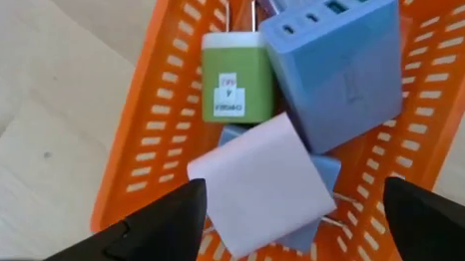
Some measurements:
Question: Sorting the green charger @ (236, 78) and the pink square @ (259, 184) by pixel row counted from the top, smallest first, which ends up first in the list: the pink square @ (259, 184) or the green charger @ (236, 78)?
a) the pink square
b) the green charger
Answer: b)

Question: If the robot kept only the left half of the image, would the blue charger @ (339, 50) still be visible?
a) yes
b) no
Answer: b)

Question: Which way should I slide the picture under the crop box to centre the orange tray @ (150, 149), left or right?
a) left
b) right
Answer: b)

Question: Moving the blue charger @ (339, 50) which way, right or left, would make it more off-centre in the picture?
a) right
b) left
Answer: a)

